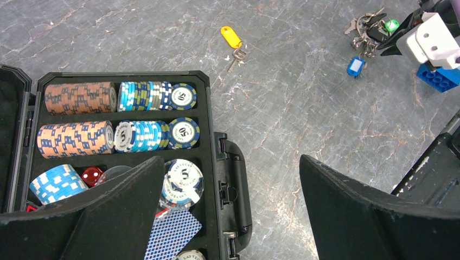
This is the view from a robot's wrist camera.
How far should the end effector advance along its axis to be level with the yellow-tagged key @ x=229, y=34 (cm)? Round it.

31 centimetres

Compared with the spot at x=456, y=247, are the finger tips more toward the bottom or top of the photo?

top

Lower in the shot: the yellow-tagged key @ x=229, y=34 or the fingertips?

the fingertips

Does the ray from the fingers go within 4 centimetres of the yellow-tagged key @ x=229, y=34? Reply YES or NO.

NO

